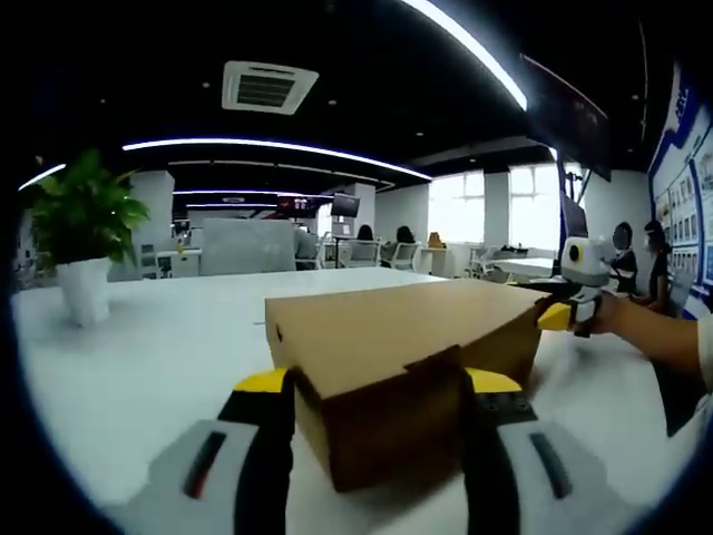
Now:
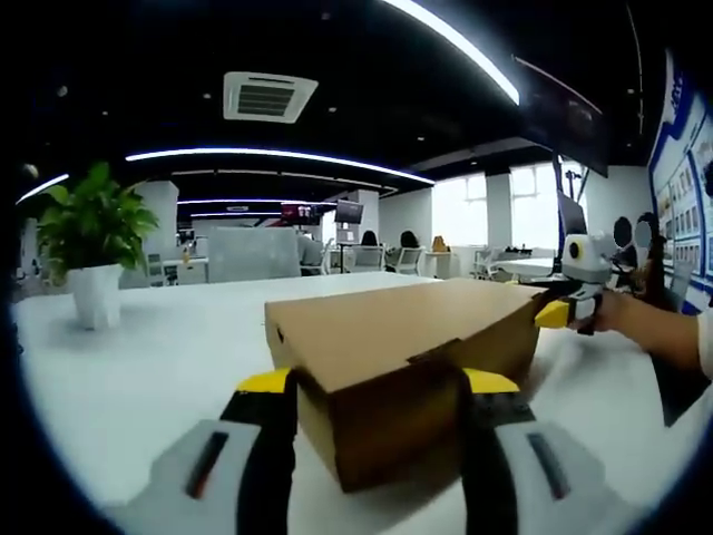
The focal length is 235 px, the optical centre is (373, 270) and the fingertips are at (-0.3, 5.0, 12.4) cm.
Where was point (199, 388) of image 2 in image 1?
[194, 386]
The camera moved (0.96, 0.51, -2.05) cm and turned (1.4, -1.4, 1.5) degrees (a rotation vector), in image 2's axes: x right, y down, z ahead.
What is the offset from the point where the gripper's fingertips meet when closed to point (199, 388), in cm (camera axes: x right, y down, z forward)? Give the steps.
In image 1: (194, 386)
Lens distortion: too large to triangulate
Depth by eye ≈ 17.8 cm
Right of the camera ≈ -18.9 cm
Down from the camera ≈ 12.8 cm
Offset = (right, down, depth) - fingertips = (-18.9, 12.8, 17.8) - (-0.3, 5.0, 12.4) = (-18.6, 7.8, 5.4) cm
If I closed now, would that point be between the fingertips? no
